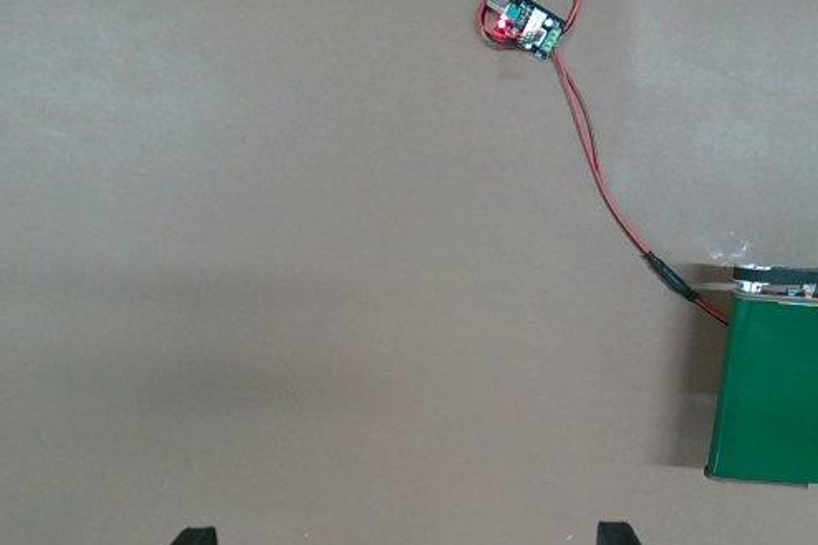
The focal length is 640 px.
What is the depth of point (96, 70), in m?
0.539
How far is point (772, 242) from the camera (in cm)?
56.0
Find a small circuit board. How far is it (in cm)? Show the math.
Position in the image: (525, 24)
Opposite edges: (495, 6), (555, 41)
Span in pixels = √((555 - 495)² + (41 - 6)²) = 69 px
Physical span ≈ 5.7 cm
Depth = focal length × physical span / span in pixels = 640 × 5.7 / 69 = 52.9 cm
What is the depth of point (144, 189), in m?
0.556
